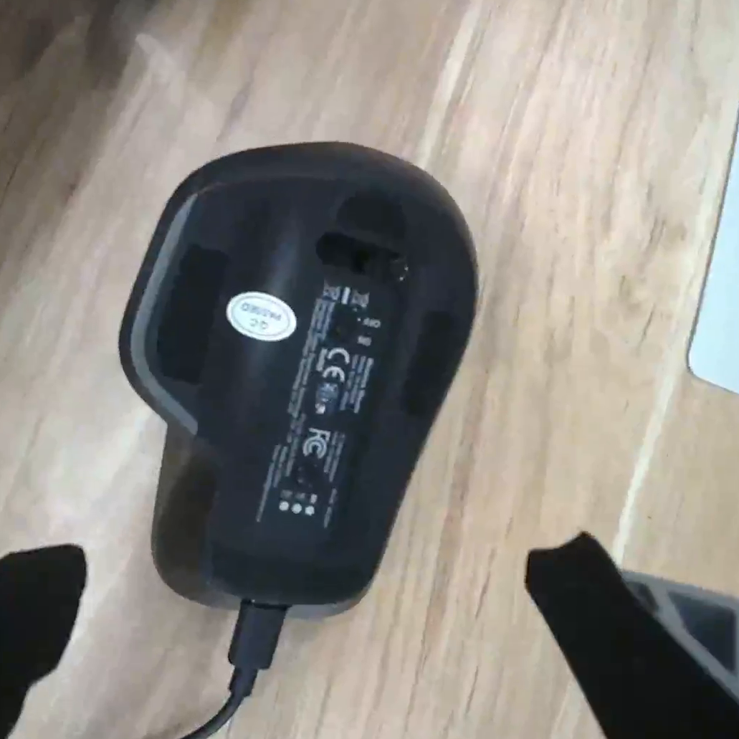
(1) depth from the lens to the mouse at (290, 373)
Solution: Around 16 centimetres
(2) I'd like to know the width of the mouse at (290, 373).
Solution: Around 8 centimetres
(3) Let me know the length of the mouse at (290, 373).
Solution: Around 12 centimetres
